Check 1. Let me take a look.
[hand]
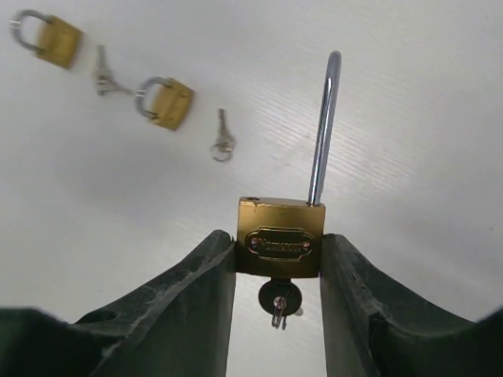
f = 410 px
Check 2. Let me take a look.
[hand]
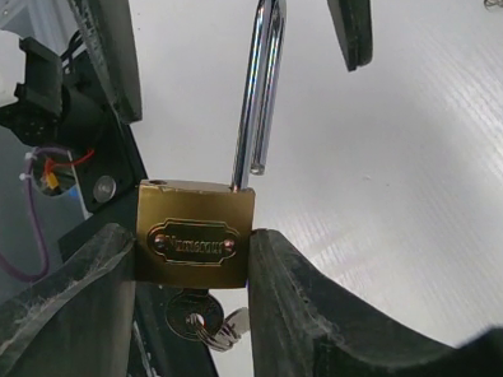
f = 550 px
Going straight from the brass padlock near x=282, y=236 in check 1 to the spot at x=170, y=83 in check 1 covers 20 centimeters.
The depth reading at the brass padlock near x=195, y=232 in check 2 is 14 centimeters.
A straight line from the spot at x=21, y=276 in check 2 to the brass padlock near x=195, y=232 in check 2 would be 55 centimeters long.
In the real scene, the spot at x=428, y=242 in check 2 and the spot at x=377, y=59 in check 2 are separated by 16 centimeters, point to point.
